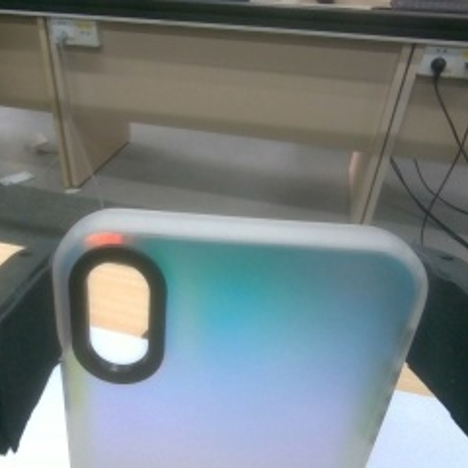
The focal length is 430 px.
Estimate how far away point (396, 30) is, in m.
0.834
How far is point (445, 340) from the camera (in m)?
0.084
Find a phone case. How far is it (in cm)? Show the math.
Location: (287, 297)
Opposite edges: (61, 338), (410, 338)
Span in pixels = 410 − 61 = 349 px
Actual span ≈ 6.7 cm
Depth = focal length × actual span / span in pixels = 430 × 6.7 / 349 = 8.3 cm
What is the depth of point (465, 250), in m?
1.585
